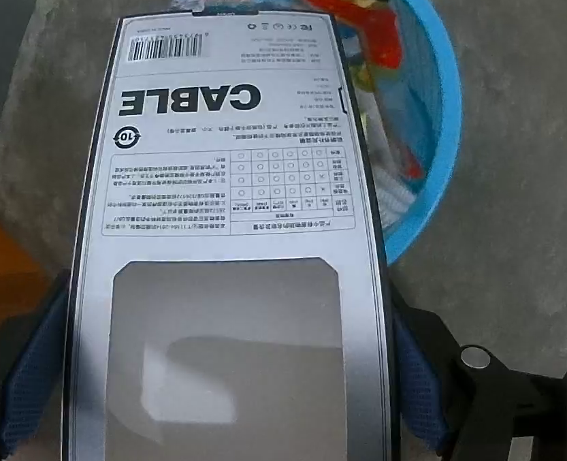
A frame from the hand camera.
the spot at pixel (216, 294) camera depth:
9.2 cm
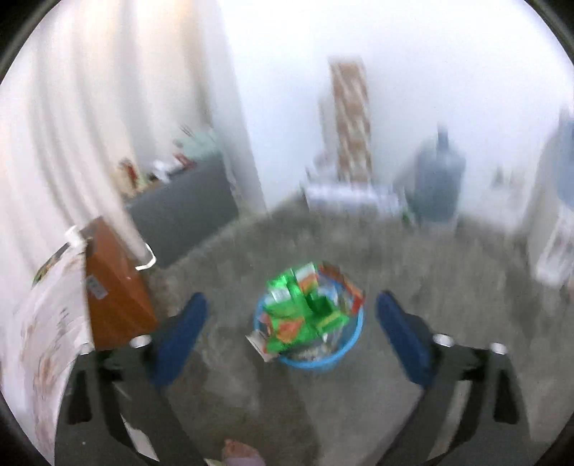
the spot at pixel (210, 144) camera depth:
96.6 cm
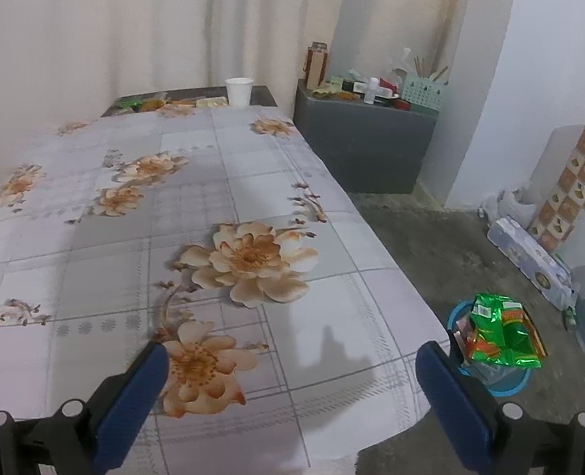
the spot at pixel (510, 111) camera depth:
101.6 cm
